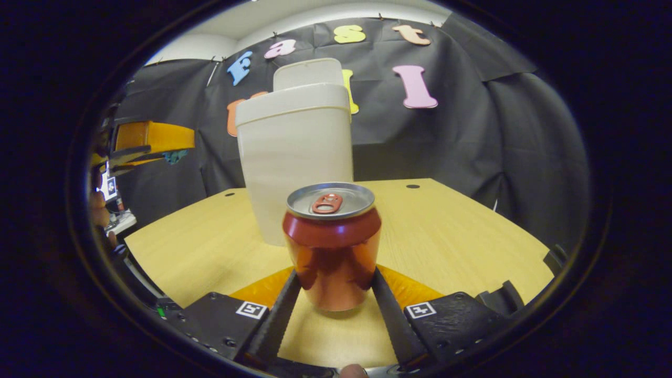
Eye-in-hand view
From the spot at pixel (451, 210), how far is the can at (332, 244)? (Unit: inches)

16.6 inches

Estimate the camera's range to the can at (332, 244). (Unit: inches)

3.1 inches

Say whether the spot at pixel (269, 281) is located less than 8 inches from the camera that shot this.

yes

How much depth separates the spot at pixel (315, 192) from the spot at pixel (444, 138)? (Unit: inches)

20.4 inches

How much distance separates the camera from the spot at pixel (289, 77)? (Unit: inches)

13.6 inches

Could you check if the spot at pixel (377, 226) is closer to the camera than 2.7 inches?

no

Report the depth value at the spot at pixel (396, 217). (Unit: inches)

15.5 inches

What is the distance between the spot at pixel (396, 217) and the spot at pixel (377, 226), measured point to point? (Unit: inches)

12.9 inches

